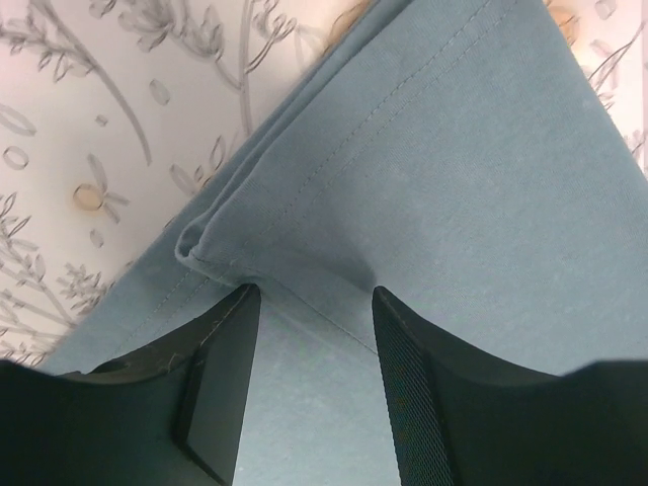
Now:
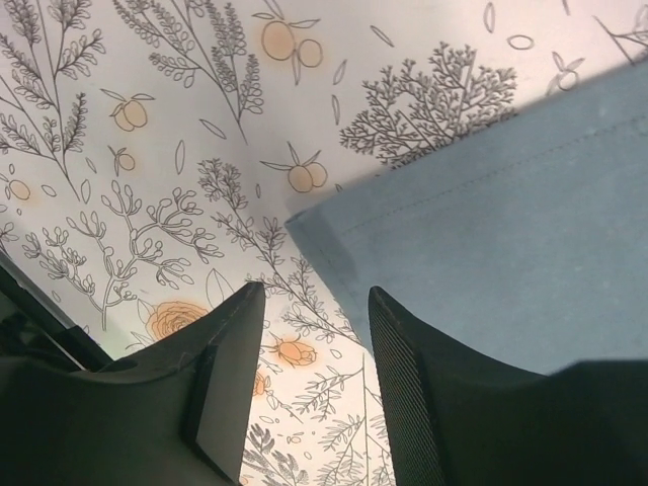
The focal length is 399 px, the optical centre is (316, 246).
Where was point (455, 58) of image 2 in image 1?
out of view
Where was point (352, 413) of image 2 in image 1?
out of view
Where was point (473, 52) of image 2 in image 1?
out of view
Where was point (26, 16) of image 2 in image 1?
out of view
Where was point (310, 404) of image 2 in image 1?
out of view
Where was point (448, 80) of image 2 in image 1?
out of view
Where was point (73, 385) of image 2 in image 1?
on the gripper
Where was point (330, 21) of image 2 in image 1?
out of view
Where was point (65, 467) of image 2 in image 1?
on the gripper
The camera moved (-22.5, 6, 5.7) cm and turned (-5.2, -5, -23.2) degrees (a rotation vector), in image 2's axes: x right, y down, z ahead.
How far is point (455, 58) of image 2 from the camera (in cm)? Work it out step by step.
Match in image 1: out of view, so can't triangulate
Depth by eye ≈ 12.4 cm
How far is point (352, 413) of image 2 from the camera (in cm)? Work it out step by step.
Match in image 1: out of view, so can't triangulate
Depth by eye ≈ 21.8 cm
